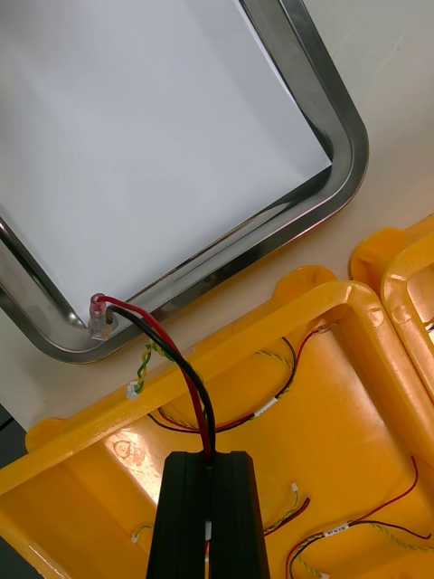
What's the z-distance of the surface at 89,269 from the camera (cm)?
Roughly 26.2 centimeters
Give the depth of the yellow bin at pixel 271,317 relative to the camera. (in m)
Roughly 0.207 meters
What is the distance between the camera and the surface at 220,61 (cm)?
Roughly 22.3 centimeters
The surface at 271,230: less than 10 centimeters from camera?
No
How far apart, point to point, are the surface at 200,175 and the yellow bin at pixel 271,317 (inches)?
Roughly 4.3 inches
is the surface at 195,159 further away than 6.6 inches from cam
Yes
